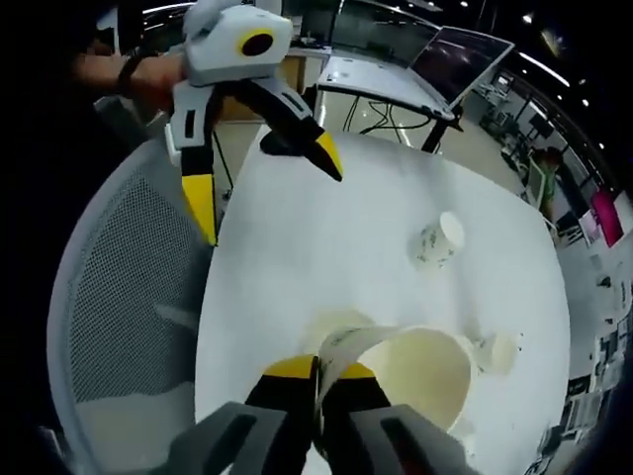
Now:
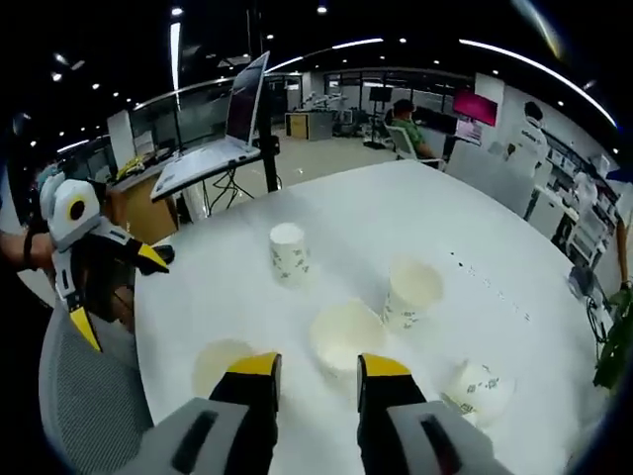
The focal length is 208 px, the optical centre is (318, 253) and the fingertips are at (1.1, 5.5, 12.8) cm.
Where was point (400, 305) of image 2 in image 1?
[484, 359]
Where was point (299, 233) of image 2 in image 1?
[462, 236]
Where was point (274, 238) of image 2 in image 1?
[443, 227]
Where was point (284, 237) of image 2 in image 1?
[451, 232]
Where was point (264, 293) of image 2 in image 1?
[389, 259]
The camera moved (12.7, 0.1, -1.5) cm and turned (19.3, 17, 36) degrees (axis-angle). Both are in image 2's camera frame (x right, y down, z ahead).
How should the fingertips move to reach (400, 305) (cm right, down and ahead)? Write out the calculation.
In image 1: (484, 359)
Lens distortion: too large to triangulate
Depth by eye ≈ 22.5 cm
Right of the camera ≈ 9.6 cm
Down from the camera ≈ 6.1 cm
Offset = (right, down, depth) - fingertips = (9.6, 6.1, 22.5) - (1.1, 5.5, 12.8) = (8.5, 0.6, 9.7) cm
Between the fingers? no
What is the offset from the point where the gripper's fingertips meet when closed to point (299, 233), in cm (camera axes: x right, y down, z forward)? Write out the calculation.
In image 1: (462, 236)
Lens distortion: too large to triangulate
Depth by eye ≈ 30.3 cm
Right of the camera = (x - centre x) · depth / focal length = (299 - 318) · 30.3 / 208 = -2.8 cm
Down from the camera = (y - centre y) · depth / focal length = (233 - 253) · 30.3 / 208 = -2.9 cm
Offset = (right, down, depth) - fingertips = (-2.8, -2.9, 30.3) - (1.1, 5.5, 12.8) = (-3.9, -8.4, 17.5) cm
Between the fingers? no
